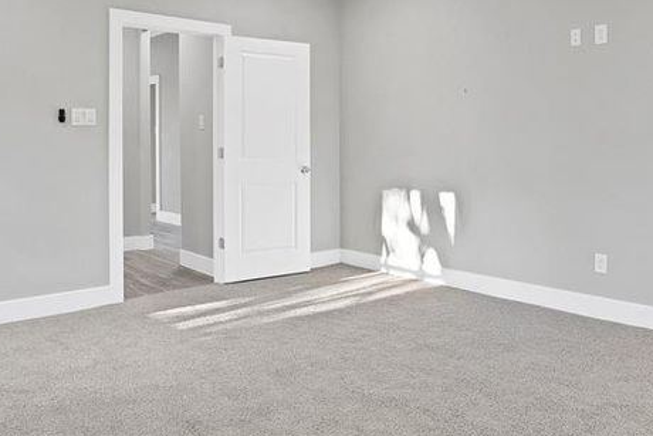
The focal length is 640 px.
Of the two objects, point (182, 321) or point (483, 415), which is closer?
point (483, 415)

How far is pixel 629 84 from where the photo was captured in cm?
411

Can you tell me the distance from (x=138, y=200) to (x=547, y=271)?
4624mm

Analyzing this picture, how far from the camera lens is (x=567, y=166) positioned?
448 cm

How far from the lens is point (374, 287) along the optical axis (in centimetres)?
527

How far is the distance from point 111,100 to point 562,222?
332cm

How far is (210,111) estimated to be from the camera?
18.6ft

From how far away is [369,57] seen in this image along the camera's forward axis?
19.0 ft

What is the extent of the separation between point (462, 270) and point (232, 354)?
2295mm

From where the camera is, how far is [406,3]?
5425 millimetres

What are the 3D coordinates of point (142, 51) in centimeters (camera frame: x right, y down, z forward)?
(-223, -202, 745)

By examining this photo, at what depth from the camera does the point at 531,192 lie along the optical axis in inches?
185

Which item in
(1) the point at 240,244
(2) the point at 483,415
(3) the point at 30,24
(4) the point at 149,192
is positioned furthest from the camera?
(4) the point at 149,192

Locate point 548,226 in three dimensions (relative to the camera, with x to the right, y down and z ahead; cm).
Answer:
(157, 4, 463)

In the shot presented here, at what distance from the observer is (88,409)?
2.87 metres

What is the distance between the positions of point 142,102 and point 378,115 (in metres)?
3.30

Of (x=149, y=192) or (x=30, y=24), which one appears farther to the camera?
(x=149, y=192)

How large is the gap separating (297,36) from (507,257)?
2665mm

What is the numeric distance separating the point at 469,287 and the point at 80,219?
2998mm

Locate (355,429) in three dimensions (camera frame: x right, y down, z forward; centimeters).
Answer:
(11, 85, 271)

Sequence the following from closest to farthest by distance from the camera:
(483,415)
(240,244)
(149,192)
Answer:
(483,415), (240,244), (149,192)

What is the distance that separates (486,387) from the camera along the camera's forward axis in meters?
3.20

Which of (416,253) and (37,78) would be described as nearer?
(37,78)
